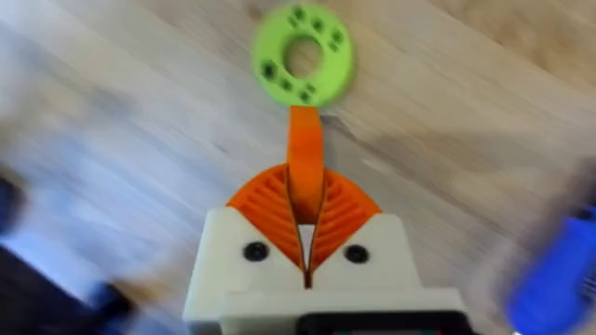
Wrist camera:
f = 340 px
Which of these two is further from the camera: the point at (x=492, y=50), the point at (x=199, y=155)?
point at (x=199, y=155)
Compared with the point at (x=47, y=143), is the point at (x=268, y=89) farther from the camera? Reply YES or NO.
NO
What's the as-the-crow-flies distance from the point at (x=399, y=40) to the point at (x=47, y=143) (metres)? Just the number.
0.380
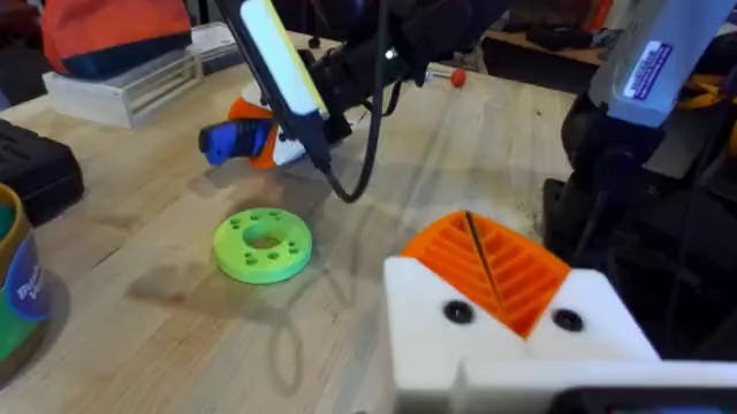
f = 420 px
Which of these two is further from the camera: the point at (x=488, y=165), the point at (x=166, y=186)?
point at (x=488, y=165)
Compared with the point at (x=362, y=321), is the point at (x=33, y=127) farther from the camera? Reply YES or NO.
YES
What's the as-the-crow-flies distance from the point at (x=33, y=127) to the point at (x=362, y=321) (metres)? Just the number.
0.494
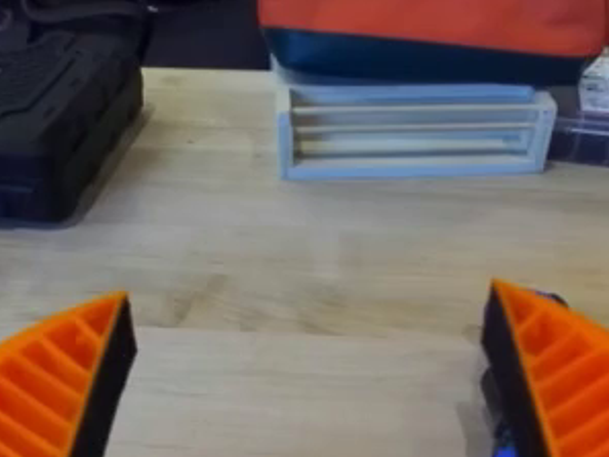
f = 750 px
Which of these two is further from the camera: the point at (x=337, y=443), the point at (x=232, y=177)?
point at (x=232, y=177)
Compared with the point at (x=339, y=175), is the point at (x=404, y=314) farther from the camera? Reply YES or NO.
NO
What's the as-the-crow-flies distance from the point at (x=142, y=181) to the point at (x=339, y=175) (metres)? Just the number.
0.135
